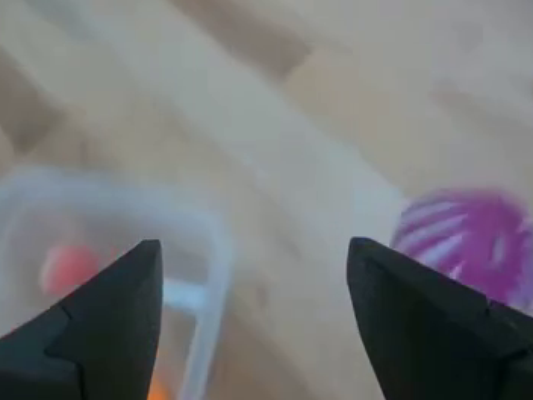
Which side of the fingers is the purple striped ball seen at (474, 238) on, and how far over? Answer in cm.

8.3 right

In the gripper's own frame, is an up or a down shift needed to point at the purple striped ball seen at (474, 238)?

down

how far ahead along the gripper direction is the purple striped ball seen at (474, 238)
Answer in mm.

58

